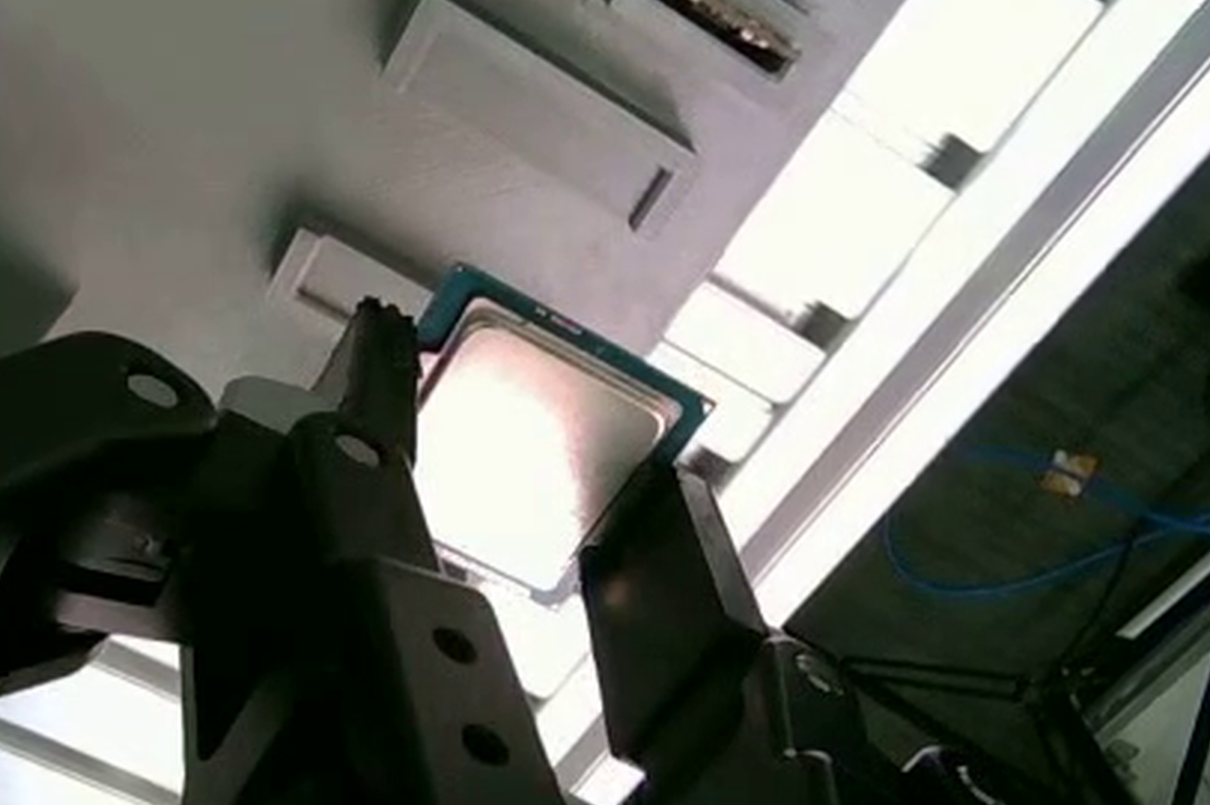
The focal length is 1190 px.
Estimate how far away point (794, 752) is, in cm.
10.6
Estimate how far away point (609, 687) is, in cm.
14.8
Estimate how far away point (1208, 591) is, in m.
1.108
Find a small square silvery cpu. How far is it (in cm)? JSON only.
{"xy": [540, 415], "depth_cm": 15.3}
